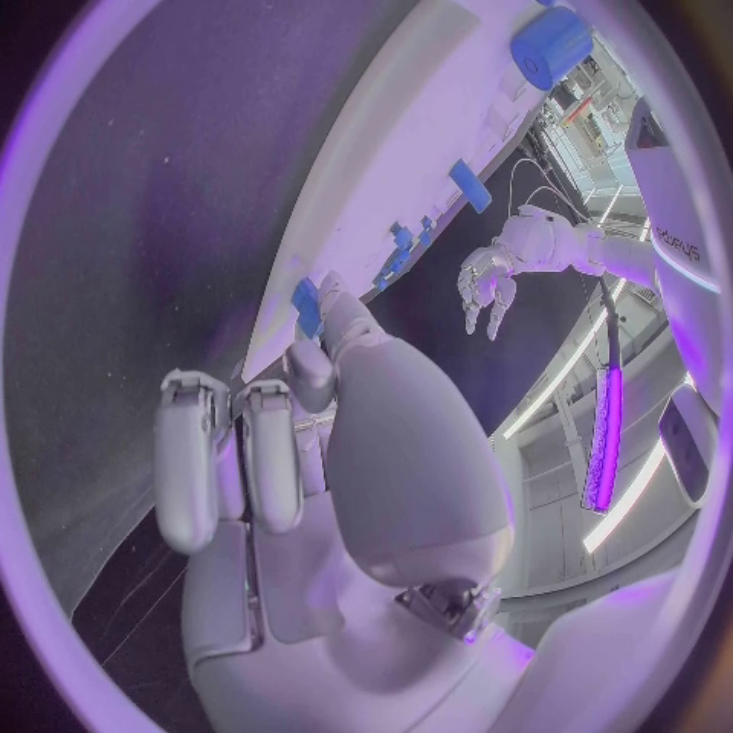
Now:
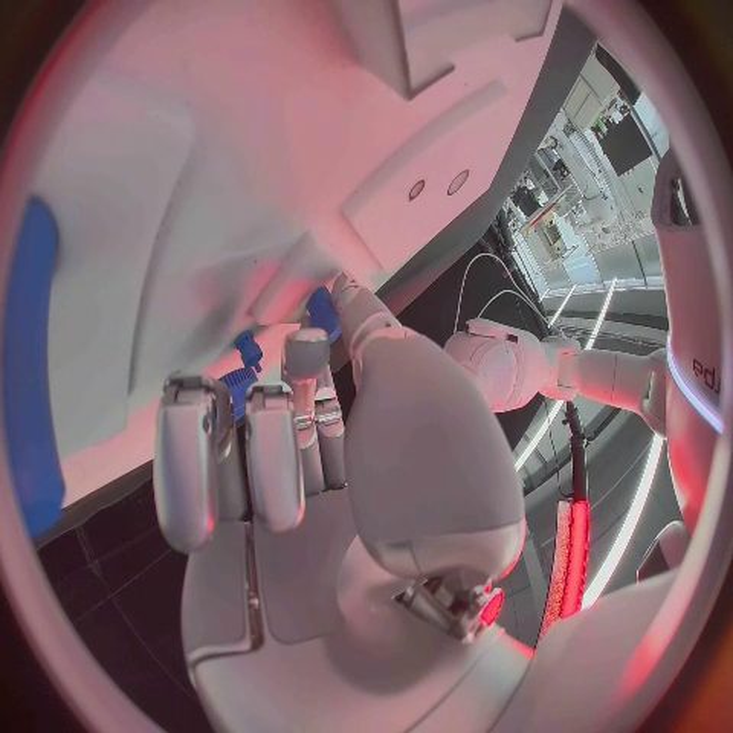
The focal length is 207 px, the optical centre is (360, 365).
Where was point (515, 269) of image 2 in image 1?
[551, 169]
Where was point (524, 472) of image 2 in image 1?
[575, 377]
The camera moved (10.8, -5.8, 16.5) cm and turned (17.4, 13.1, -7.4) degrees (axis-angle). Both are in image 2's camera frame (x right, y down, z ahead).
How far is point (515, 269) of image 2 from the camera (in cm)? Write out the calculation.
Same point in image 1: (551, 169)
Lens distortion: too large to triangulate
Depth ~ 57.3 cm
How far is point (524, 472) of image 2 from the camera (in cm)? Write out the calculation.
Same point in image 1: (575, 377)
Lens distortion: too large to triangulate
Depth ~ 244.7 cm
